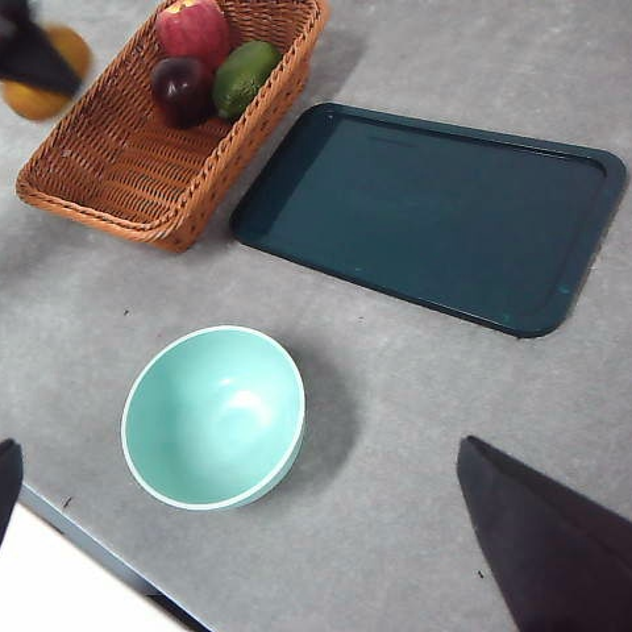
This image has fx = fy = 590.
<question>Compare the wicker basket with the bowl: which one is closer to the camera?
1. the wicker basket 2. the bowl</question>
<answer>2</answer>
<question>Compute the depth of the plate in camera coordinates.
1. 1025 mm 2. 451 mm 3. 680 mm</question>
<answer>2</answer>
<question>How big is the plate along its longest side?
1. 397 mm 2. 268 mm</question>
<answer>2</answer>
